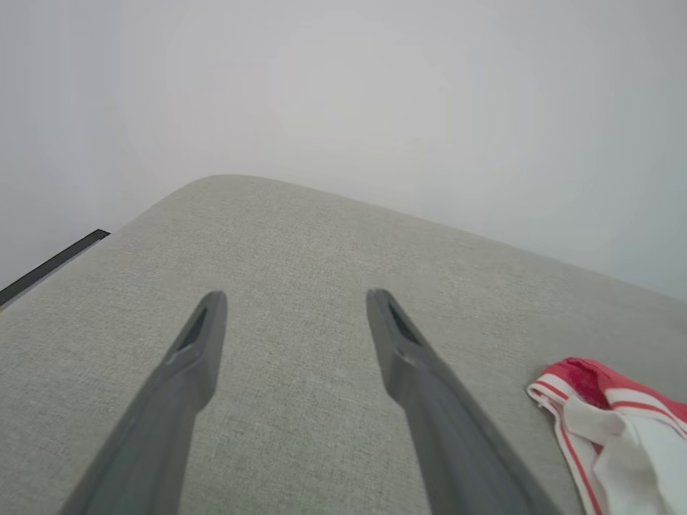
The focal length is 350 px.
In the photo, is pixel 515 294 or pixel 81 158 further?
pixel 81 158

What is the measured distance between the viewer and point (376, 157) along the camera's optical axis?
59.7 centimetres

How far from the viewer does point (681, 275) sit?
0.622 metres

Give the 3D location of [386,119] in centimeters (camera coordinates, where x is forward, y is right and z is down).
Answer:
(56.2, 6.6, -22.1)

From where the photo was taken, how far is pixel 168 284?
25.8 centimetres

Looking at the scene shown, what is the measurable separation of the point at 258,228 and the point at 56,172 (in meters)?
0.605

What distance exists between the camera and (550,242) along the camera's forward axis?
2.059 feet

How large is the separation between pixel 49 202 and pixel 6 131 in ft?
0.545

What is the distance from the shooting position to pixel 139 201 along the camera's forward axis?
0.728 metres

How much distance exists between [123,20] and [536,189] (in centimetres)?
73.5

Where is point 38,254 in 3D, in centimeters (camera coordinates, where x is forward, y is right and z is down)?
(67.0, -65.9, -0.6)

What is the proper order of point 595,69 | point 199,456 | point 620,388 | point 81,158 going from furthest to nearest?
point 81,158 > point 595,69 > point 620,388 > point 199,456

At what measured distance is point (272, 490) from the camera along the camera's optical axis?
6.61 inches

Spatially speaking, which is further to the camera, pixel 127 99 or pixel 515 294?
pixel 127 99

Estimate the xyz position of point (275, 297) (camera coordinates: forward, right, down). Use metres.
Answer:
(0.268, -0.053, 0.030)

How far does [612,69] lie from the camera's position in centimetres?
48.0

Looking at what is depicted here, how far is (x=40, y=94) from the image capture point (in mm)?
555

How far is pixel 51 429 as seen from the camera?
163 millimetres

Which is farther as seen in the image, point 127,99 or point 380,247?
point 127,99

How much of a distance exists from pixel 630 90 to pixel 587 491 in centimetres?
51.8

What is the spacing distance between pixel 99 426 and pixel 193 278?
0.123 meters

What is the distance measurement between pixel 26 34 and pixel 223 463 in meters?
0.748

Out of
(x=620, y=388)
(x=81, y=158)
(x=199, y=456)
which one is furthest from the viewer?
(x=81, y=158)
